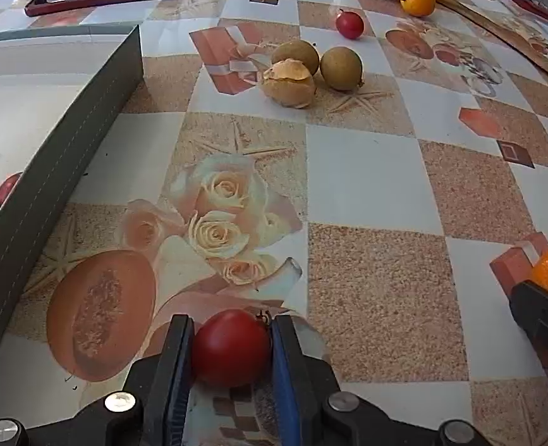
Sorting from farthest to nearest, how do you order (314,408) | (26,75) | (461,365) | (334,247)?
(26,75), (334,247), (461,365), (314,408)

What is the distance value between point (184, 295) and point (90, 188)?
7.1 centimetres

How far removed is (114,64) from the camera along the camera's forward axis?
0.566 feet

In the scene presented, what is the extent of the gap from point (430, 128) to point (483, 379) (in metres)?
0.143

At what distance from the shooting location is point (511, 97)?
257 mm

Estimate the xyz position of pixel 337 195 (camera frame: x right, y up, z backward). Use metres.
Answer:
(0.028, 0.012, -0.170)

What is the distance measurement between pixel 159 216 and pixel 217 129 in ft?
0.197

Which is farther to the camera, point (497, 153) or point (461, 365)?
point (497, 153)

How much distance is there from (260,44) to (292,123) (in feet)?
0.304

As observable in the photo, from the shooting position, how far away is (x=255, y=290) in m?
0.138

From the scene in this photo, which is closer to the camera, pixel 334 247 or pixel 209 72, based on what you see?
pixel 334 247

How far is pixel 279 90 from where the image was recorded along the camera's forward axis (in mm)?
196

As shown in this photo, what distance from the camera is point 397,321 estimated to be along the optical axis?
135mm

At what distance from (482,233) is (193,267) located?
13.2cm

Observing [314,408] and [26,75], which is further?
[26,75]

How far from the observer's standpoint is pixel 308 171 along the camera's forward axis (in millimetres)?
178

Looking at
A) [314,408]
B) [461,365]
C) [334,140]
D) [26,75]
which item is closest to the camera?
[314,408]

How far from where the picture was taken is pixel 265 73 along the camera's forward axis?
0.199m

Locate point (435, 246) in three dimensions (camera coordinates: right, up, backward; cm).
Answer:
(7.0, -1.0, -15.8)

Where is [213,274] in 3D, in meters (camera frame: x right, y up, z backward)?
(-0.022, -0.019, -0.140)

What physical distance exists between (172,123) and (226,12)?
0.157 m

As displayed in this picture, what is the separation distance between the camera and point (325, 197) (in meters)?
0.169

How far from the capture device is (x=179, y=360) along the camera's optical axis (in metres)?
0.091
